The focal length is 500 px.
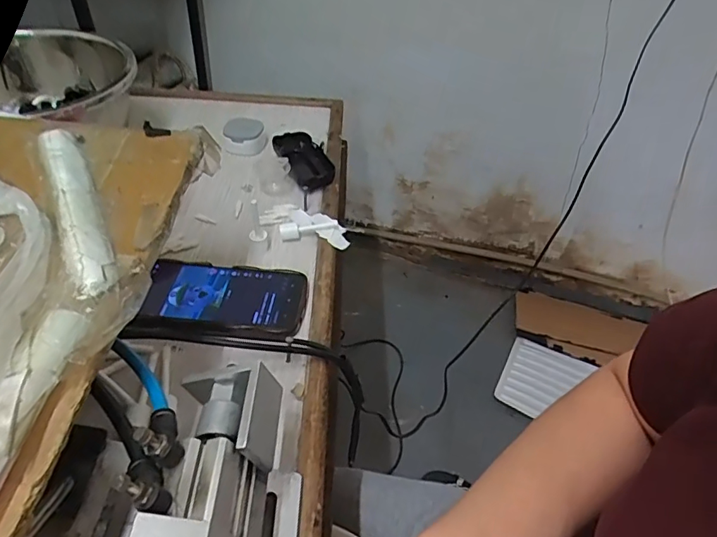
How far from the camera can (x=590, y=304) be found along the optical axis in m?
1.618

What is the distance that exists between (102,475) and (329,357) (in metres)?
0.195

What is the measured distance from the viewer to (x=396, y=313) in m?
1.547

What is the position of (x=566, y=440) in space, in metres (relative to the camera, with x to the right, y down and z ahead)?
(0.125, 0.103, 0.303)

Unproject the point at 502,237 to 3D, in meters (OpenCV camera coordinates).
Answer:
(0.442, -0.094, 1.544)

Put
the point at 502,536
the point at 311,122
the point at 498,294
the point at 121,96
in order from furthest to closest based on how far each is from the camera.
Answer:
the point at 498,294 → the point at 311,122 → the point at 121,96 → the point at 502,536

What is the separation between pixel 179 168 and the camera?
1.259 ft

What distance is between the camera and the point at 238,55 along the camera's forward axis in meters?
1.425

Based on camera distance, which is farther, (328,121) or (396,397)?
(396,397)

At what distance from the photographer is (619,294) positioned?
1.542m

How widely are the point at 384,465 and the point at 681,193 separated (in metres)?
0.917

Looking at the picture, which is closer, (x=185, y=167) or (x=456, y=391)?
(x=185, y=167)

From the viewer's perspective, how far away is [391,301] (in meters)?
1.584

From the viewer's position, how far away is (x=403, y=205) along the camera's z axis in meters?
1.610

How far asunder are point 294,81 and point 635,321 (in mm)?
1255

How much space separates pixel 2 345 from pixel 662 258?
154.0cm

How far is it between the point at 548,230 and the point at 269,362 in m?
1.246

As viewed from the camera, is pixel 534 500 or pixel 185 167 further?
pixel 185 167

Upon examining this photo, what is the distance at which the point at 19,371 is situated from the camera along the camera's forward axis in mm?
246

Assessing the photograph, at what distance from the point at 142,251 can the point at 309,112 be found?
0.531m

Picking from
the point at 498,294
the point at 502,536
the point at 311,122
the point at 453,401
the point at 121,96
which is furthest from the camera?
the point at 498,294

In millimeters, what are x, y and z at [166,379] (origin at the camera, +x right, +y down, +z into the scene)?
(-163, 94, 429)

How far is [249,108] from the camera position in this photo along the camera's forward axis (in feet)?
2.567
